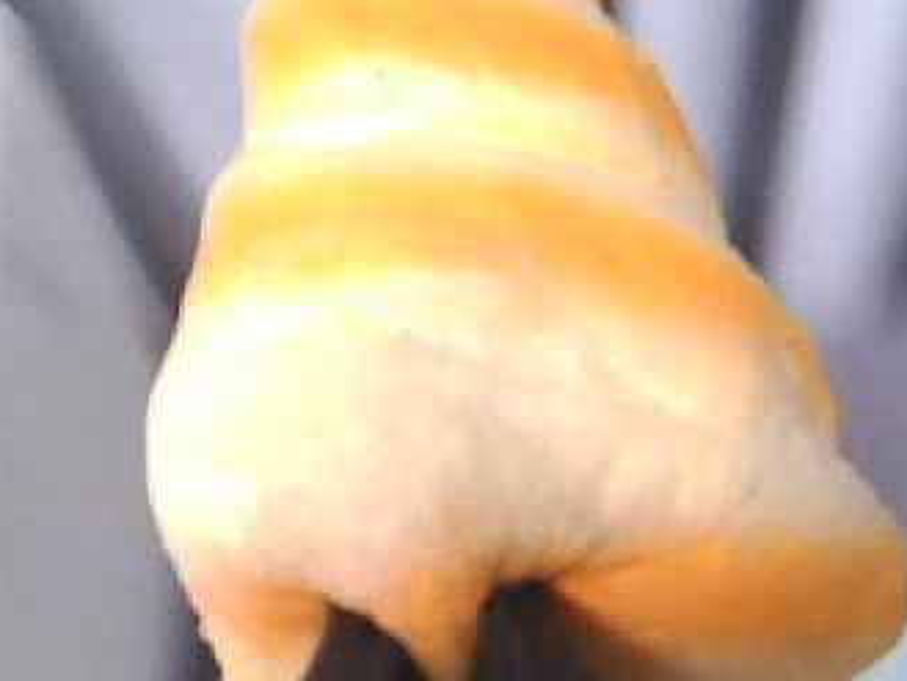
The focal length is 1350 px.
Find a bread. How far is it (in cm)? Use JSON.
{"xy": [478, 357], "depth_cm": 10.8}
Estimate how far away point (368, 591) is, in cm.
10.2
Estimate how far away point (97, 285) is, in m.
0.32
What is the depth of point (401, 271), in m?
0.11
